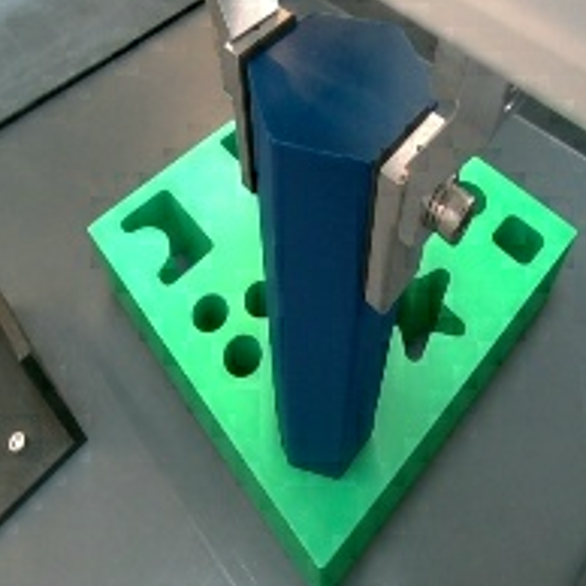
| the spot at x=92, y=569 or the spot at x=584, y=194 farther away | the spot at x=584, y=194 |
| 3D distance between the spot at x=584, y=194 and the spot at x=511, y=10 | 38.2 cm |
| farther one between the spot at x=499, y=7 and the spot at x=288, y=478 | the spot at x=288, y=478 |
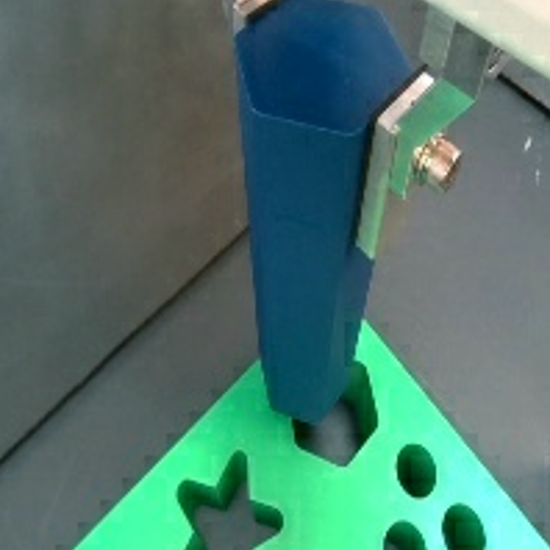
| 3D distance between the spot at x=131, y=398 and the spot at x=390, y=370 | 17.7 cm |
| farther one between the spot at x=509, y=387 and the spot at x=390, y=370 | the spot at x=509, y=387 |
